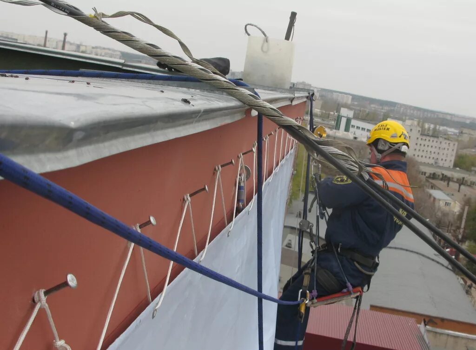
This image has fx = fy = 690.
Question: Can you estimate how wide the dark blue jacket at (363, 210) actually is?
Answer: about 1.8 ft

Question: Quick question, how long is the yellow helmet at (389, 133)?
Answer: about 0.8 ft

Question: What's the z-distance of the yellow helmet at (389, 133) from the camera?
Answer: about 15.2 ft

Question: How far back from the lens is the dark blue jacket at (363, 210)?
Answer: about 14.8 ft

